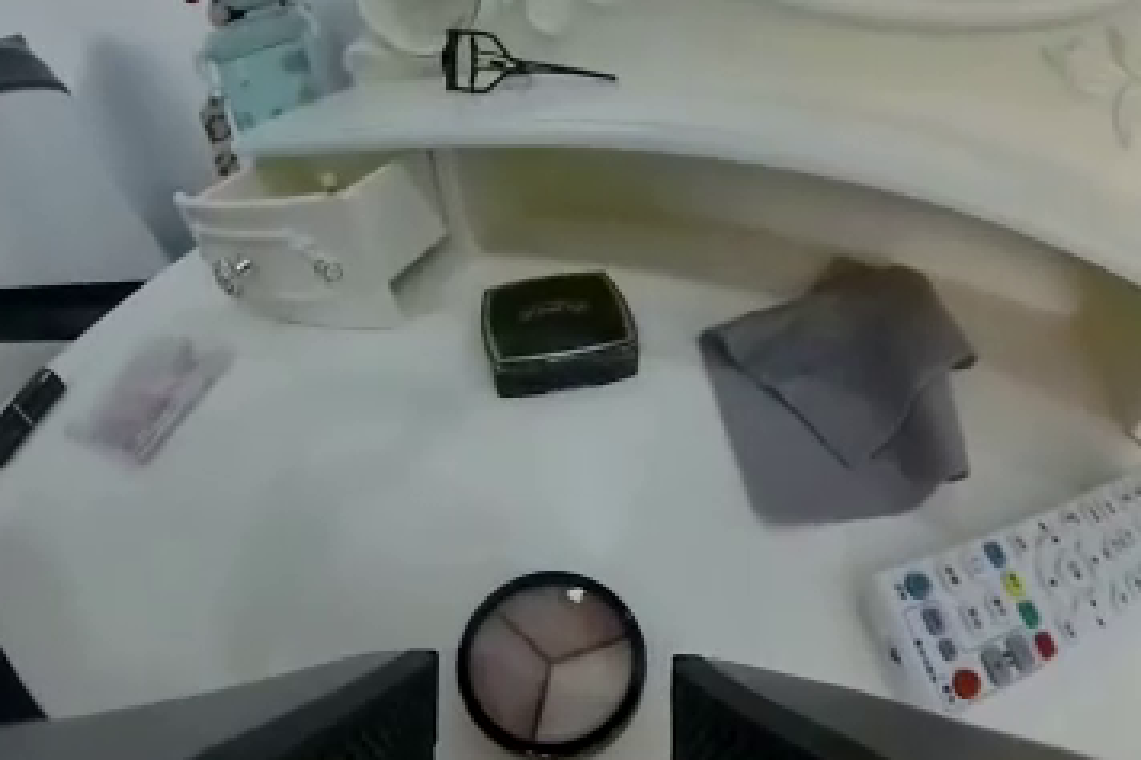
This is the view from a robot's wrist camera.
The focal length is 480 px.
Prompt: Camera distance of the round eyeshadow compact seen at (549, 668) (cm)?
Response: about 11.7 cm

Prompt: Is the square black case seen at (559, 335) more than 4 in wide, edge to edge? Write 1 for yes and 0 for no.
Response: 0

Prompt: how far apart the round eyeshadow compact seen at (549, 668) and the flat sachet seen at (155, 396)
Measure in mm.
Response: about 259 mm

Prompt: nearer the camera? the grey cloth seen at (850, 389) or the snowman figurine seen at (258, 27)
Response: the grey cloth

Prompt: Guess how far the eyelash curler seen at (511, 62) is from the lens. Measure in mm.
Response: about 242 mm

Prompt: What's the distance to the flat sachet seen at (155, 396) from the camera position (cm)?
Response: about 22.4 cm

